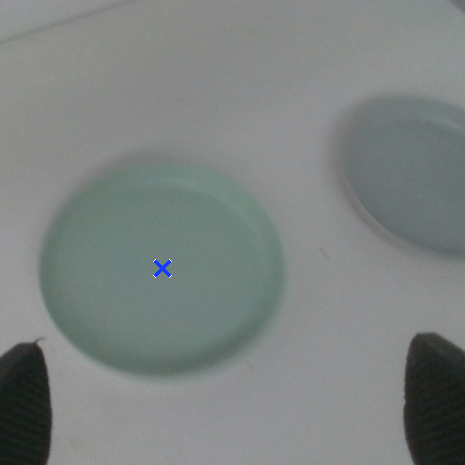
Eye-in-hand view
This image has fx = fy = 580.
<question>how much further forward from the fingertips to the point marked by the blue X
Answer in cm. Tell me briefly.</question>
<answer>Around 33.7 centimeters to go.</answer>
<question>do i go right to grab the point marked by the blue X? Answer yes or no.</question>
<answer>No</answer>
